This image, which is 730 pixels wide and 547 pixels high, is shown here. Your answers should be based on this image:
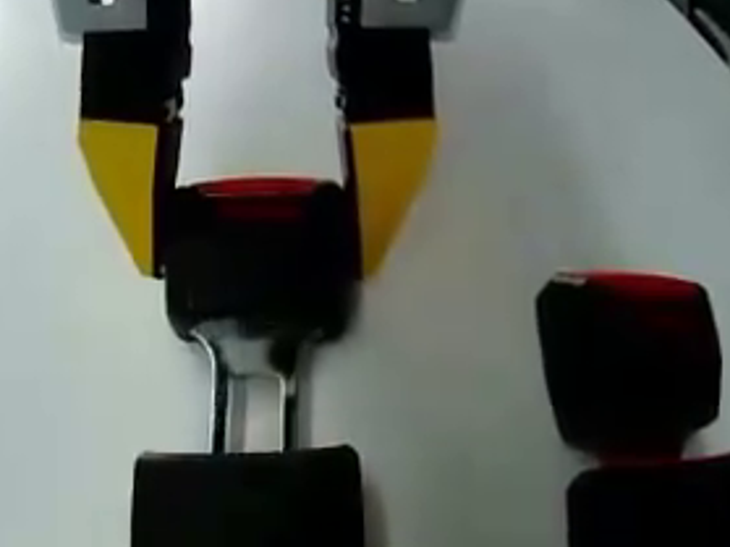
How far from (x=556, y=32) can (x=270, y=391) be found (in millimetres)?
228

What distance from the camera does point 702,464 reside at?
111mm

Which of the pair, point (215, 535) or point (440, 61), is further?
point (440, 61)

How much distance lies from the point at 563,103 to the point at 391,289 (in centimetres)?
12.5

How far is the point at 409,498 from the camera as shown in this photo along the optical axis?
0.434ft

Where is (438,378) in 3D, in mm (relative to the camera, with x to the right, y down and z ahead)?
(21, 28, 151)

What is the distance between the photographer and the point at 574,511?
0.120m

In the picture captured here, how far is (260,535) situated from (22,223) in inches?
5.78

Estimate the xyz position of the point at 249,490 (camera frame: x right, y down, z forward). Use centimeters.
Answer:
(-2.2, 4.2, 10.1)

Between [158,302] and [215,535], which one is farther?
[158,302]

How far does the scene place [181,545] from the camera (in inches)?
3.58

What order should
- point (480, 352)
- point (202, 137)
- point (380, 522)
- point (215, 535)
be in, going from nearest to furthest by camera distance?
point (215, 535) → point (380, 522) → point (480, 352) → point (202, 137)

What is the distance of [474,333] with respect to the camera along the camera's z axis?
0.521 ft

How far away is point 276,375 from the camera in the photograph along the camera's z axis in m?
0.143

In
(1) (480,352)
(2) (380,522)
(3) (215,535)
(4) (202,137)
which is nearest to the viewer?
(3) (215,535)

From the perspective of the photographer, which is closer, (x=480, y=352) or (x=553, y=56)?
(x=480, y=352)

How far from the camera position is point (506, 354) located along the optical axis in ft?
0.512

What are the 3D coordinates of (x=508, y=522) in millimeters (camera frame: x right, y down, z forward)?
(40, 62, 131)

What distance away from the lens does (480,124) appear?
0.681ft

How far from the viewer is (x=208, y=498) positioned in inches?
3.89

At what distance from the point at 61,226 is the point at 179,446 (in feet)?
0.303

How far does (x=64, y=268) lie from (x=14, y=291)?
0.063 feet

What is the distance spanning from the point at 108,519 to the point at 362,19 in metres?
0.140
